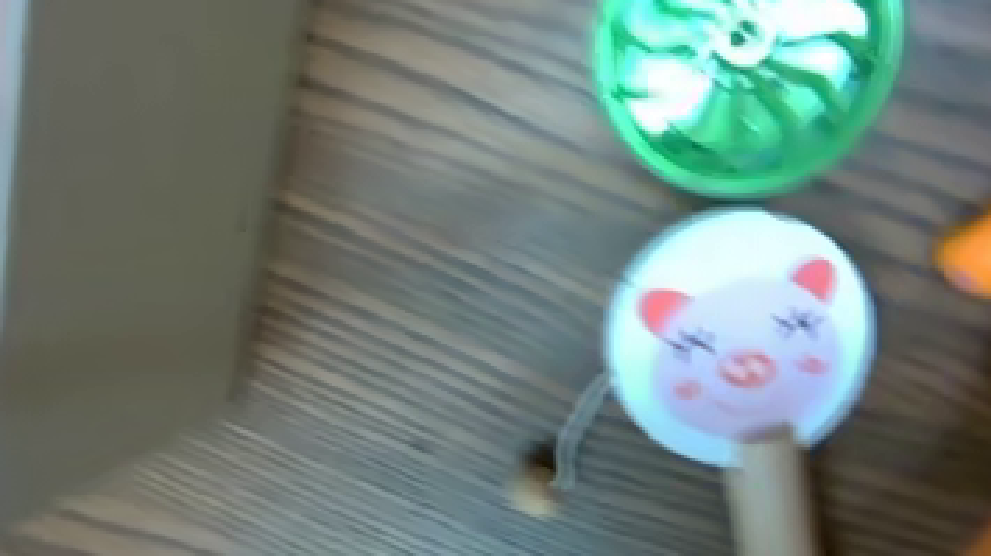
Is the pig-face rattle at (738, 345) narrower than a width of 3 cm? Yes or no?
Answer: No.
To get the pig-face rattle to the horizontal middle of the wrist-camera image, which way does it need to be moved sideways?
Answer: left
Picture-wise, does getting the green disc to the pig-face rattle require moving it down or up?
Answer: down
